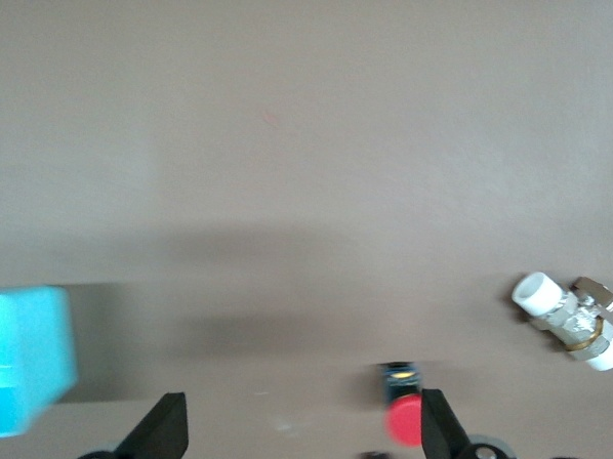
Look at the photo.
Does the red cap appear on the right-hand side relative to the gripper? -> yes
camera to the red cap distance pls -> About 292 mm from the camera.
up or down, tool frame, gripper line to the red cap, how far -> 68 mm down in the tool frame.
